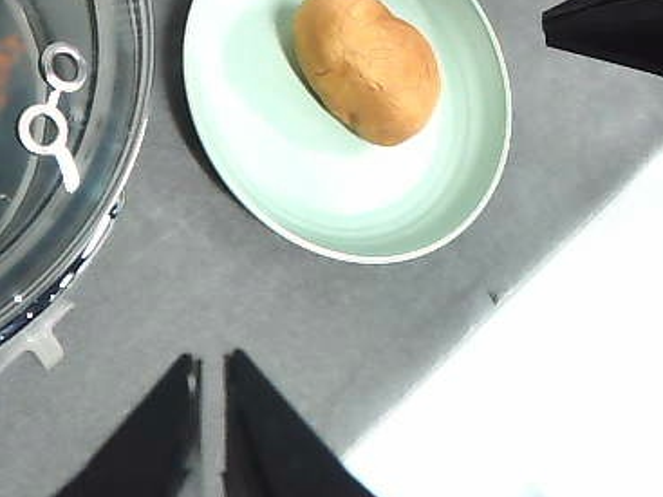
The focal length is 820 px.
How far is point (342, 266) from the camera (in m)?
0.450
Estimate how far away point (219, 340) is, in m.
0.418
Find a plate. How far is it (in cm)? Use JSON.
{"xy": [354, 201], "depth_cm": 46.0}
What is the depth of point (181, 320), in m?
0.414
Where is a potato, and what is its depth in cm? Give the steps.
Pixel: (367, 62)
Edge pixels: (299, 10), (429, 116)
Size in pixels = sqrt((429 - 299)^2 + (116 - 10)^2) = 168 px
Physical size ≈ 9.2 cm
Depth = focal length * physical size / size in pixels = 820 * 9.2 / 168 = 44.9 cm
